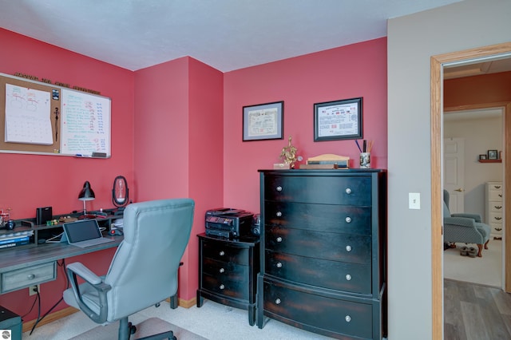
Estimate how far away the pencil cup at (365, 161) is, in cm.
226.6
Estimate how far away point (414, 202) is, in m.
2.084
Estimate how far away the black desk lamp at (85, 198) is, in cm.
267.2
